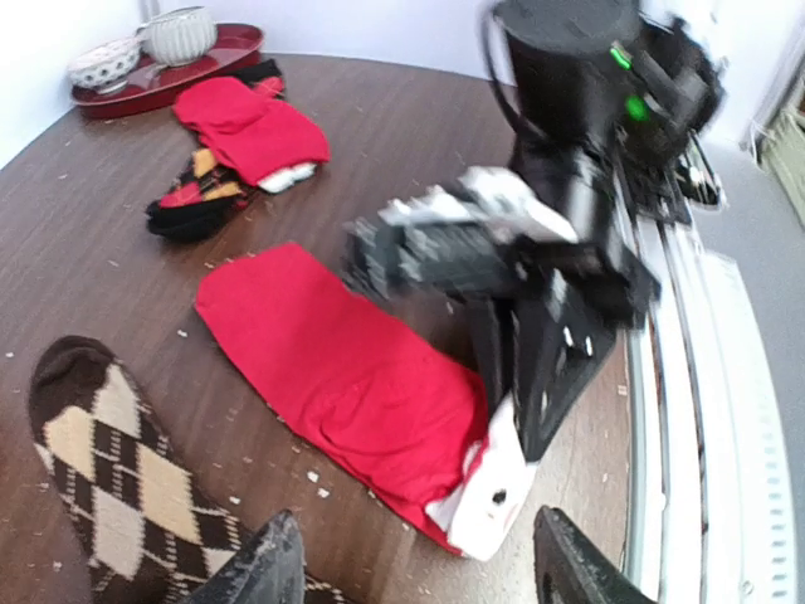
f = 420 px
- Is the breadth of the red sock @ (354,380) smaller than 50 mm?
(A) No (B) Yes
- A
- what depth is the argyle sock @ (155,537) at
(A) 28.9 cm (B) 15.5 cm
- B
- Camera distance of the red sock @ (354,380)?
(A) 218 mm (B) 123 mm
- A
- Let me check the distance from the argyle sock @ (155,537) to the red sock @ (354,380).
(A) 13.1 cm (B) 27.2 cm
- A
